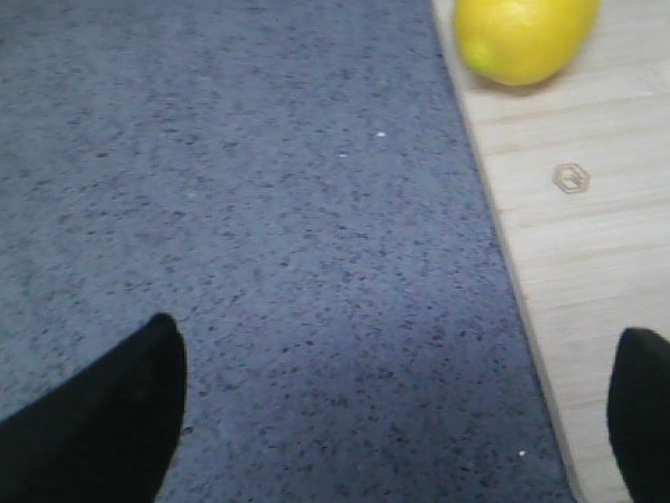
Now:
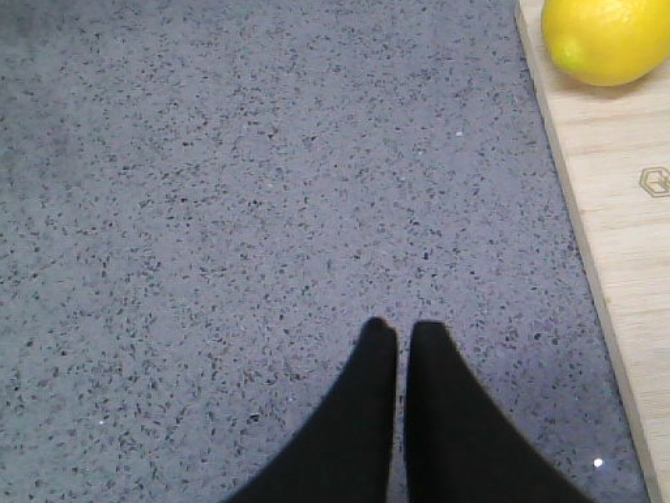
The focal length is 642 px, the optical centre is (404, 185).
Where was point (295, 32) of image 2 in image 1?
[209, 32]
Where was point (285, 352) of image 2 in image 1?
[216, 363]
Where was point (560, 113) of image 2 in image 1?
[477, 112]
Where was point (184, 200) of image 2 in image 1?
[104, 214]
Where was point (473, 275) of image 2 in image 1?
[400, 276]
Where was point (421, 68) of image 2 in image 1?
[339, 68]
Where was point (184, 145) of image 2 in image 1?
[100, 156]
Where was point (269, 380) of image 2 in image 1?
[202, 392]
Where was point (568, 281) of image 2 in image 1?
[491, 278]
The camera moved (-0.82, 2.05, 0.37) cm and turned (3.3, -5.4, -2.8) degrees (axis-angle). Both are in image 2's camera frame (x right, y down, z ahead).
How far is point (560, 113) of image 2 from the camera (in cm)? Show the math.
Same point in image 1: (477, 112)
Lens distortion: small
Without the rotation = (477, 112) rotated by (-3.3, 5.4, 2.8) degrees = (541, 154)
Disparity in y = 154 - 113 = 41 px
Pixels from centre = 154 - 185 = -31 px
Depth = (focal length × move down - pixels from centre × move ahead) / disparity = (642 × 2.05 - (-31) × 0.37) / 41 = (1316.1 - (-11.47)) / 41 = 1327.57 / 41 = 32.4 cm
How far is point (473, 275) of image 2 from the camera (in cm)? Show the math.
Same point in image 1: (400, 276)
Lens distortion: small
Without the rotation = (400, 276) rotated by (-3.3, 5.4, 2.8) degrees = (455, 316)
Disparity in y = 316 - 275 = 41 px
Pixels from centre = 316 - 185 = 131 px
Depth = (focal length × move down - pixels from centre × move ahead) / disparity = (642 × 2.05 - 131 × 0.37) / 41 = (1316.1 - 48.47) / 41 = 1267.63 / 41 = 30.9 cm
